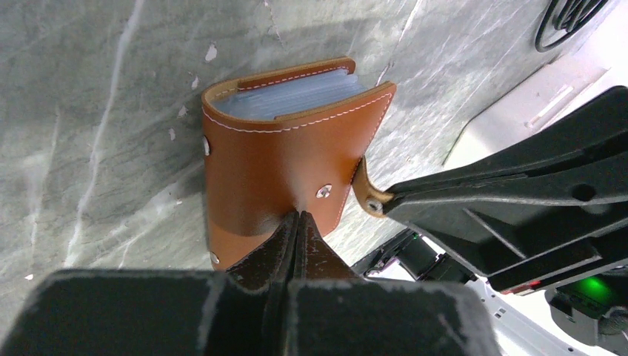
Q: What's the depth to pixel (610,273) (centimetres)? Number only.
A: 21.2
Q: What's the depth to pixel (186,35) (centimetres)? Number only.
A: 8.7
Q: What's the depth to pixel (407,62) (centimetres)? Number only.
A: 17.8
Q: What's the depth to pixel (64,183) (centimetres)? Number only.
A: 9.2
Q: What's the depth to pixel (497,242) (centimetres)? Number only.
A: 17.4
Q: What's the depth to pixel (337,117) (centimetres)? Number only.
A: 11.0
